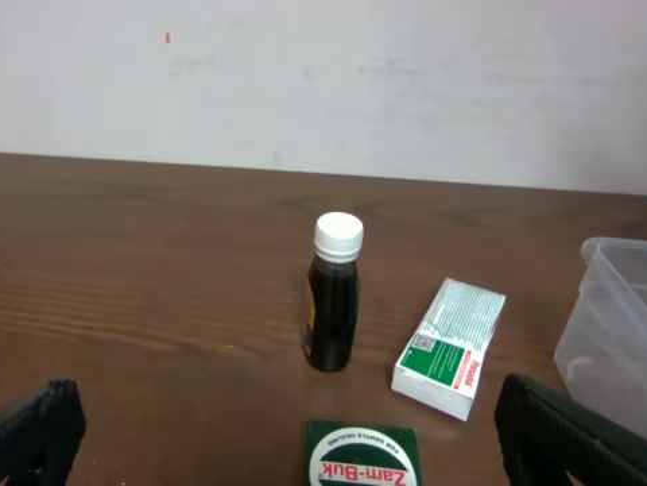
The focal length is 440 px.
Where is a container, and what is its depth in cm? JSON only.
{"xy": [631, 353], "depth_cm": 25.9}
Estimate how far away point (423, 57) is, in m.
0.521
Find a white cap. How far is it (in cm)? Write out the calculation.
Pixel: (337, 227)
Edges: (339, 212), (339, 262)
Span in the image = 262 - 212 = 50 px
Physical span ≈ 3.1 cm
Distance = focal length × physical span / span in the image = 440 × 3.1 / 50 = 27.3 cm
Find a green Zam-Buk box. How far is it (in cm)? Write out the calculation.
Pixel: (359, 454)
Edges: (306, 452), (417, 452)
Span in the image = 417 - 306 = 111 px
Physical span ≈ 6.1 cm
Distance = focal length × physical span / span in the image = 440 × 6.1 / 111 = 24.2 cm
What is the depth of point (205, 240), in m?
0.458
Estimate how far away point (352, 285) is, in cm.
28.4
